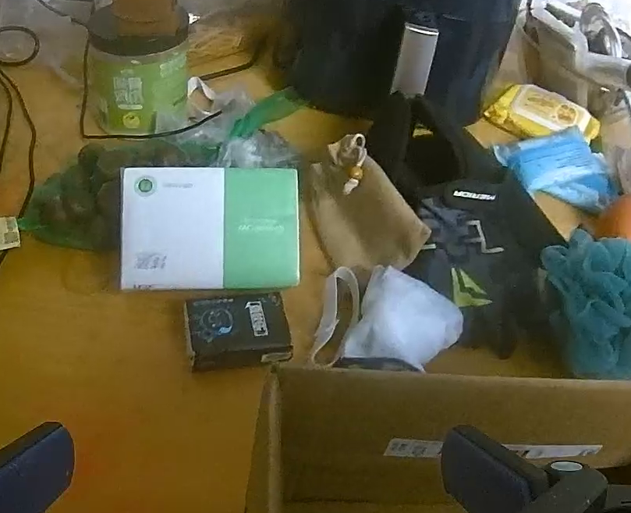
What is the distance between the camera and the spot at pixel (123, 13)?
Approximately 17 inches.
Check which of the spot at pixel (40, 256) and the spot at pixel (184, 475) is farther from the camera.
The spot at pixel (40, 256).
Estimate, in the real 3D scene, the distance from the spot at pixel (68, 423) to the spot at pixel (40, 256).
Approximately 6 inches.
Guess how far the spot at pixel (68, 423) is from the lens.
Approximately 14 inches.
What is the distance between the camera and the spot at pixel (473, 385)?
Approximately 9 inches.
